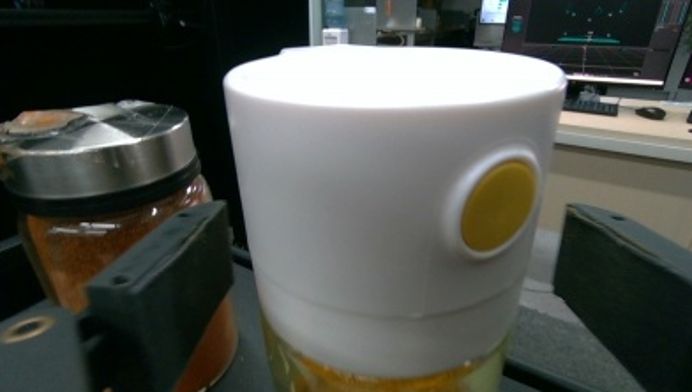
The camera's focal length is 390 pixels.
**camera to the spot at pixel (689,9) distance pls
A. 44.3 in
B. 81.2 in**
B.

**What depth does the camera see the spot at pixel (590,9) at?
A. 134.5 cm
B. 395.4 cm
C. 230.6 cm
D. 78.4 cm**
C.

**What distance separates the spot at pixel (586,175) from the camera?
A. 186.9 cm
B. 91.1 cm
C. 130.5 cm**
C.

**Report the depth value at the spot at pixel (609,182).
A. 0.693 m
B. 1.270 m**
B.

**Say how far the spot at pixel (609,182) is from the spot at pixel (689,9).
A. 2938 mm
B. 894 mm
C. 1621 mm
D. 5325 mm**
C.

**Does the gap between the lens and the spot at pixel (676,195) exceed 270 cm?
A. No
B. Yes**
A.

